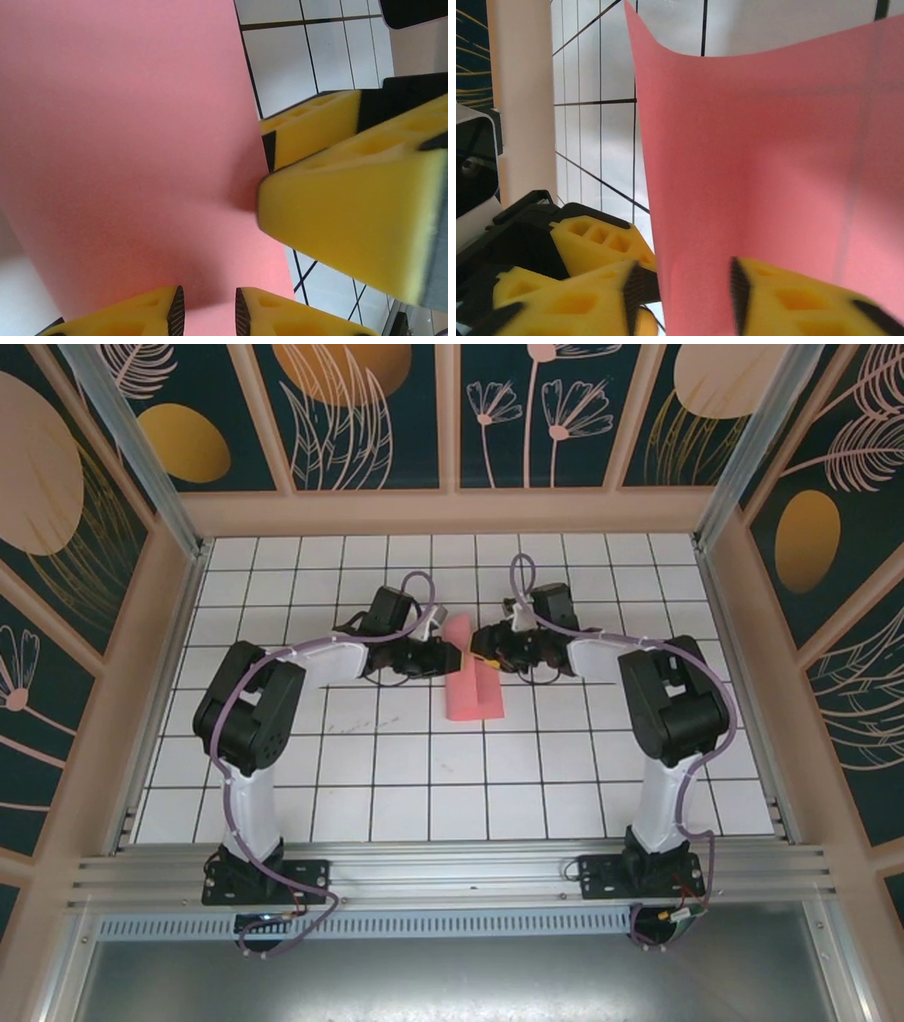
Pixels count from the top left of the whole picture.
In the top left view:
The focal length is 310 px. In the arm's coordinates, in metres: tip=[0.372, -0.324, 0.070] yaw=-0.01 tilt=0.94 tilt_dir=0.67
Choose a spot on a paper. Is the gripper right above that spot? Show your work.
Paper: pixel (113, 154)
Spot straight below the gripper: (190, 295)
Gap right in the picture ≈ -0.025 m
Gap up in the picture ≈ 0.043 m
Picture right, in the arm's axes = (cos(yaw), sin(yaw)) = (cos(-0.01), sin(-0.01)) = (1.000, -0.010)
Picture up, in the arm's axes = (-sin(yaw), cos(yaw)) = (0.010, 1.000)
Move = gap right × picture right + gap up × picture up = -0.025 × (1.000, -0.010) + 0.043 × (0.010, 1.000) = (-0.025, 0.043) m
New position = tip + move = (0.372, -0.324) + (-0.025, 0.043) = (0.347, -0.281) m
Distance to move = √((-0.025)² + 0.043²) = 0.050 m
Lined up (within 0.02 m)? 0.050 ≥ 0.02, so no
